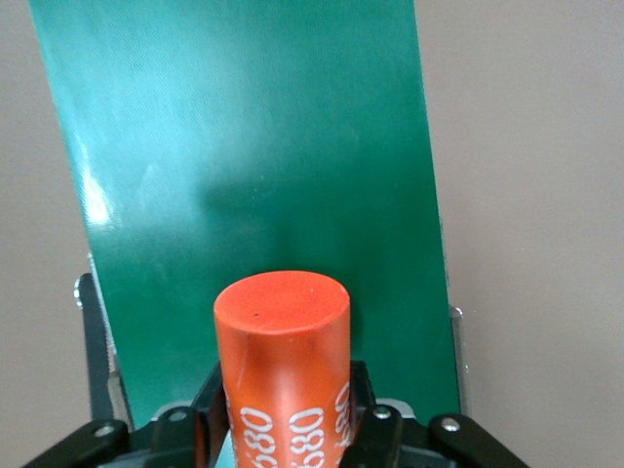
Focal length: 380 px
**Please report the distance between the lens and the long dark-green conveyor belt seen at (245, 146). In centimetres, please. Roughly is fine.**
16 centimetres

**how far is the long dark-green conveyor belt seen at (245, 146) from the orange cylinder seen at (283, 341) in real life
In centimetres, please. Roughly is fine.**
9 centimetres

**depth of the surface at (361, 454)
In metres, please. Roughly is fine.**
0.09 metres

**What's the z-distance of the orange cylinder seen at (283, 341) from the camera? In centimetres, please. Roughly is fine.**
11 centimetres

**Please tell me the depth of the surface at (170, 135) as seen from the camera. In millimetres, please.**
154 millimetres

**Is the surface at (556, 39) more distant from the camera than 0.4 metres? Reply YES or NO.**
NO

